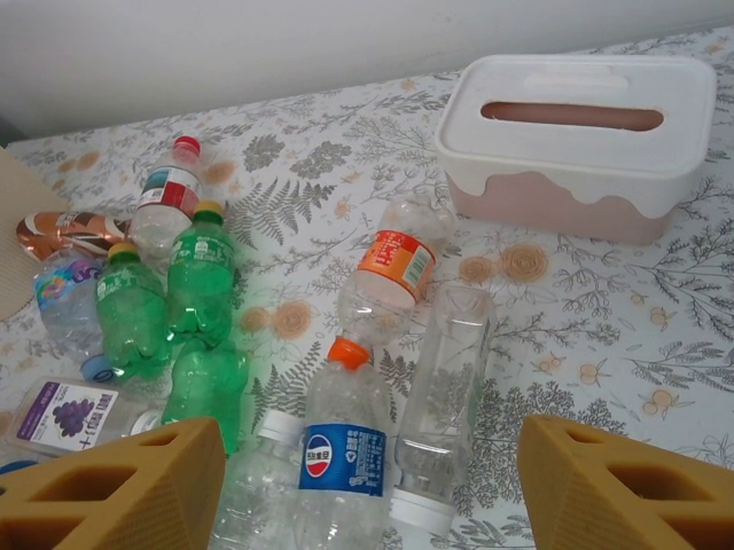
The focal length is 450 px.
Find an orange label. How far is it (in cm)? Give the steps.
Position in the image: (396, 257)
Opposite edges: (372, 245), (428, 276)
Size in the image = sqrt((428 - 372)^2 + (276 - 245)^2) = 64 px
Real size ≈ 5.3 cm
Distance from the camera = focal length * real size / size in the image = 450 * 5.3 / 64 = 37.3 cm
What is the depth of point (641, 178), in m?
0.30
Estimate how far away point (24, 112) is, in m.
0.78
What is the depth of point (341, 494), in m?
0.28
